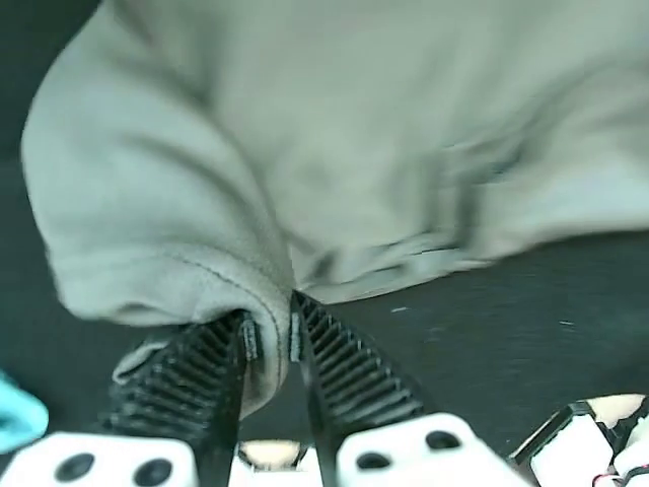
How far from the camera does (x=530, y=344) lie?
24.0 centimetres

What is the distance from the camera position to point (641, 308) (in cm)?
23.3

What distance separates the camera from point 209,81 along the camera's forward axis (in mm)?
191

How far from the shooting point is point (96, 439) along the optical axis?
0.266 ft

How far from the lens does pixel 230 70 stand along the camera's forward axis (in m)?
0.190

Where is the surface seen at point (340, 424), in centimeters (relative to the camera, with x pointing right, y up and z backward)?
(0.5, -3.7, -9.2)

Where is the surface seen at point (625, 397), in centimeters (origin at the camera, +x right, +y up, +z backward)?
(17.1, -8.8, -25.3)

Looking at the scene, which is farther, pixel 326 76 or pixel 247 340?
pixel 326 76

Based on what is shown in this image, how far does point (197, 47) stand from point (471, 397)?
0.728ft

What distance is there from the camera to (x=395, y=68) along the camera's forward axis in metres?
0.194

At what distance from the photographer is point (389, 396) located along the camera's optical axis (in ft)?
0.322

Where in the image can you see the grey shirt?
(153, 202)

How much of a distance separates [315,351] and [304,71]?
0.125 metres

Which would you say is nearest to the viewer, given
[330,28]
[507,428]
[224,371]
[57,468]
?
[57,468]

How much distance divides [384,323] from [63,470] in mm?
191

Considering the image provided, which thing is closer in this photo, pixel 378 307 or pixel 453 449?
pixel 453 449

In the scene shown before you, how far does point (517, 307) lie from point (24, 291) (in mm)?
242

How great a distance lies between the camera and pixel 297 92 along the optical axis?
19.6 cm
